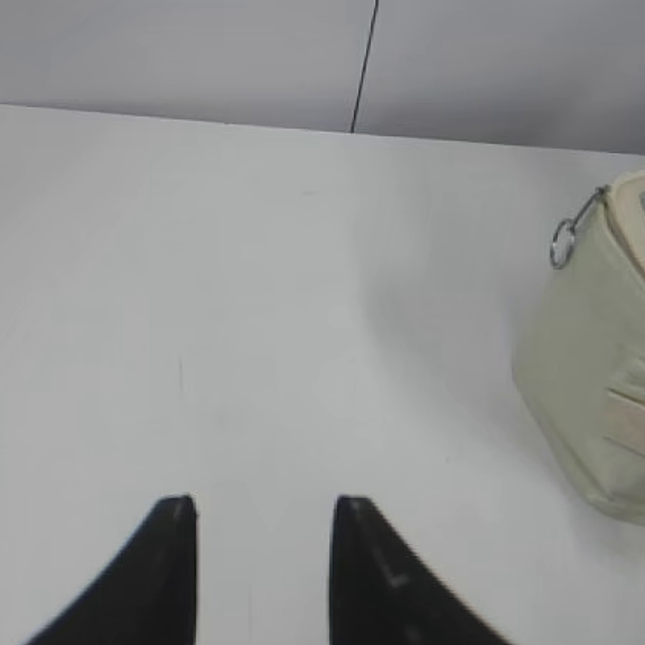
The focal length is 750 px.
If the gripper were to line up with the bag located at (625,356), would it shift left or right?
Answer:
Right!
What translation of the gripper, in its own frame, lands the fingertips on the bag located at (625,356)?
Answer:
Right: 6.2 inches, then down: 1.8 inches, then forward: 8.1 inches
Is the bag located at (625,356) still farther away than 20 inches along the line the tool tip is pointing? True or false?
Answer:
false
